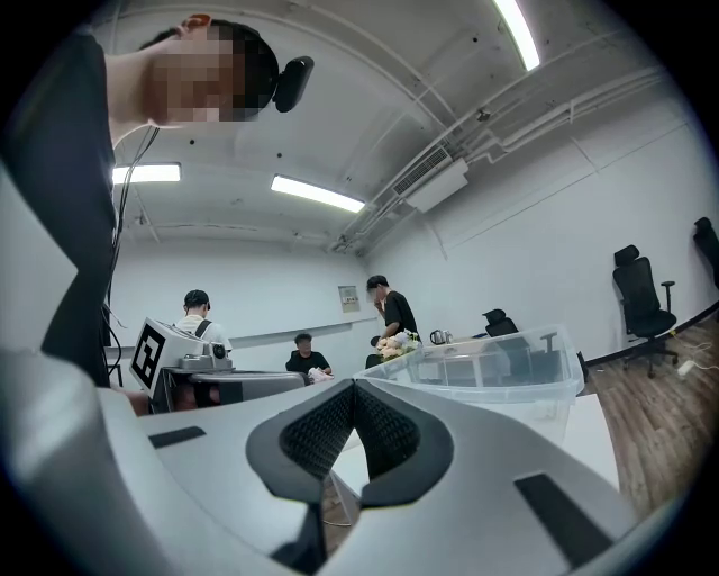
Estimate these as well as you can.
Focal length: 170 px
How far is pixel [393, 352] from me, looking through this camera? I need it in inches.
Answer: 32.5 inches
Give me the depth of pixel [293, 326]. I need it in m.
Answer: 2.586 metres
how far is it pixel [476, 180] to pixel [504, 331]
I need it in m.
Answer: 2.185 metres
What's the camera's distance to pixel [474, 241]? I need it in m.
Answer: 2.145 metres
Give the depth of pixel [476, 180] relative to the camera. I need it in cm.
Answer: 199.4 centimetres
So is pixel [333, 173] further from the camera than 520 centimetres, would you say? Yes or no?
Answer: no
